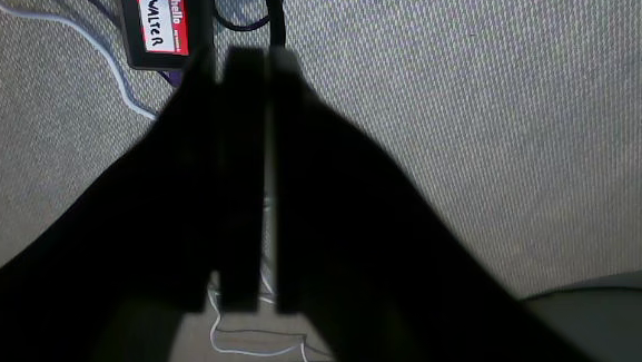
Distance of the spot at pixel (109, 48) from the lens, in centimetres? Roughly is fine.
74
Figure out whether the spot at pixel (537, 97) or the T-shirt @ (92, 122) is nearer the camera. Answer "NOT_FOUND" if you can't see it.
NOT_FOUND
Say the depth of the spot at pixel (41, 128). Measure in centimetres. Roughly is fine.
83
Give the pixel coordinates of the name label. Answer "NOT_FOUND" if you can't see it.
(163, 26)
